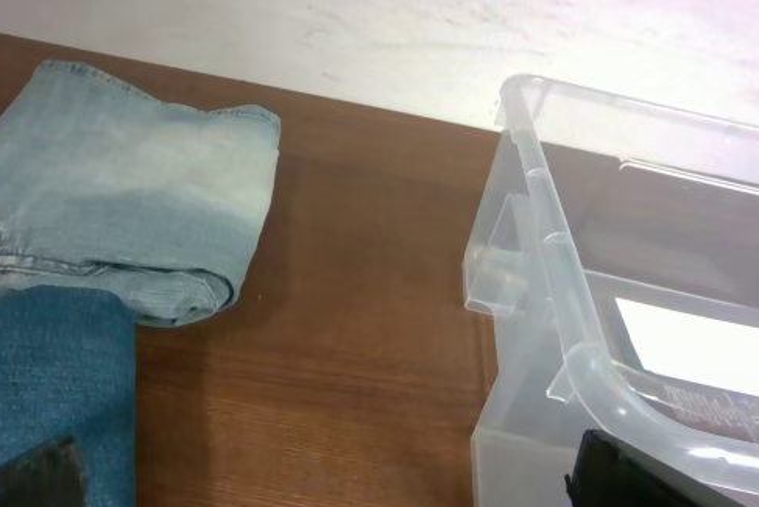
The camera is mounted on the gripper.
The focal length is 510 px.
For the fingertips to be even with the container near x=649, y=255, the arm must advance 291 millimeters.
From the fingertips, the distance to the cloth near x=105, y=195 comes to 264 millimeters.
For the fingers to line up with the container near x=649, y=255, the hand should shift 244 millimeters to the right.
